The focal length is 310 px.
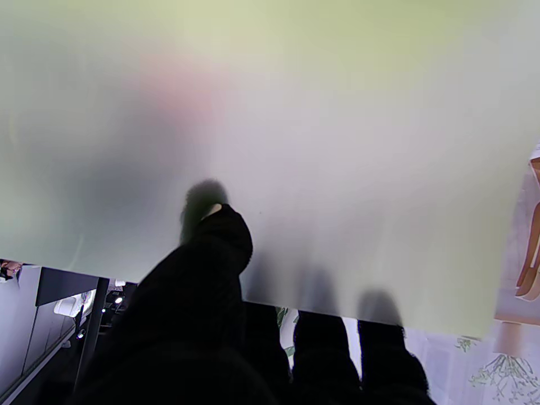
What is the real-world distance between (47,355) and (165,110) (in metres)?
5.754

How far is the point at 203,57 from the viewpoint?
0.109 m

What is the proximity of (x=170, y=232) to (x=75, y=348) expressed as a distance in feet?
18.725

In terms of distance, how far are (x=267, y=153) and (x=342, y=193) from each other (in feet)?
0.115

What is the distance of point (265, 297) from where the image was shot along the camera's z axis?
129mm

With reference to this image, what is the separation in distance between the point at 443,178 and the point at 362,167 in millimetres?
36

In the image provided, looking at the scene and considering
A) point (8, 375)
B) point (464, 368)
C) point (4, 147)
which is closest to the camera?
point (4, 147)

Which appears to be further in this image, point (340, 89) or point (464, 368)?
point (464, 368)

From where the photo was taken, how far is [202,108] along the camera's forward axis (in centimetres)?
11.4

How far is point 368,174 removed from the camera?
0.128 m

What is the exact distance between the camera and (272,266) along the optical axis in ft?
0.420

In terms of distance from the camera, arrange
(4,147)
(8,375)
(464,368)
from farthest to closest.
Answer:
1. (8,375)
2. (464,368)
3. (4,147)

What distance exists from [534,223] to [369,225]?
0.524 m

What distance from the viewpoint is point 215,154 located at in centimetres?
11.8

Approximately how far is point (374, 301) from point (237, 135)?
9.1 centimetres

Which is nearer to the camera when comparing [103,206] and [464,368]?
[103,206]

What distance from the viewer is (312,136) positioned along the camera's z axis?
122 millimetres

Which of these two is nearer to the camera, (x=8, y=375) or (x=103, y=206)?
(x=103, y=206)

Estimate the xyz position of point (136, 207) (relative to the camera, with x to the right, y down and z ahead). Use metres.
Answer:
(-0.052, 0.002, 0.117)

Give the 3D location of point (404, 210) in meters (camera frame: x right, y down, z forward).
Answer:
(0.057, 0.003, 0.131)

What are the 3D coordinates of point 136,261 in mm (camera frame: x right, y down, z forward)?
(-53, 23, 120)

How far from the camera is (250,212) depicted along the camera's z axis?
4.87 inches

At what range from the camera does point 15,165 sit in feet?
0.353
